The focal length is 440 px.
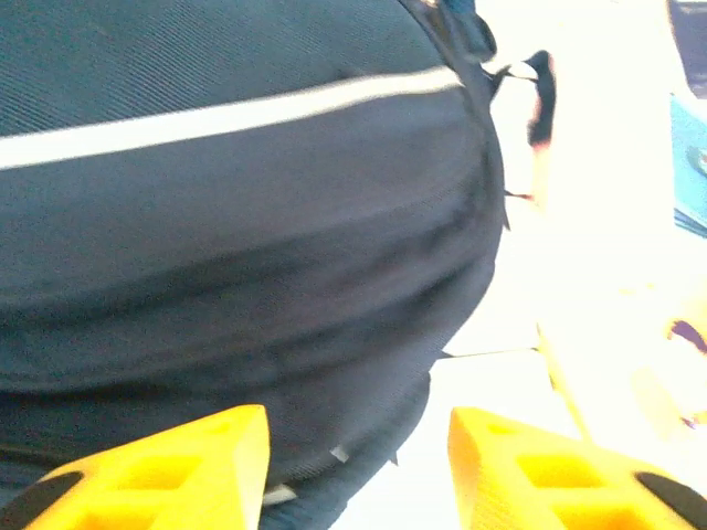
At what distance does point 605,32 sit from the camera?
13.98 inches

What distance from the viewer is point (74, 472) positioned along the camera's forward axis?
6.5cm

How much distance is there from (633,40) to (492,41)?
6.13 inches

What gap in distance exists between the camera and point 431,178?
178mm

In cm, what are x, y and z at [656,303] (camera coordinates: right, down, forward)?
(20.8, 2.4, 29.4)

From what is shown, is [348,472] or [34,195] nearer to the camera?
[34,195]

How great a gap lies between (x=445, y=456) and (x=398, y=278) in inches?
4.28

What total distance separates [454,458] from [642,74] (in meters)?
0.358

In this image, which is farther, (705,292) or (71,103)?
(705,292)

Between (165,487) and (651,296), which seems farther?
(651,296)

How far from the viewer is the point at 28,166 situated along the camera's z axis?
0.121 meters

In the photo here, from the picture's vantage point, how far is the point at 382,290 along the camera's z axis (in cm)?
16.9

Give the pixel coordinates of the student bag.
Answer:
(243, 221)

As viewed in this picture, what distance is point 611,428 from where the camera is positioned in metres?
0.253

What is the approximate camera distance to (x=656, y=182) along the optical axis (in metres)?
0.290

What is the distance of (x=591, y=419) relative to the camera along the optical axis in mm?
252

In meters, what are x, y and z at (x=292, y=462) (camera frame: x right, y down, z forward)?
(-0.021, 0.070, 0.156)

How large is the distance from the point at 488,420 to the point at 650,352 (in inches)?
10.18
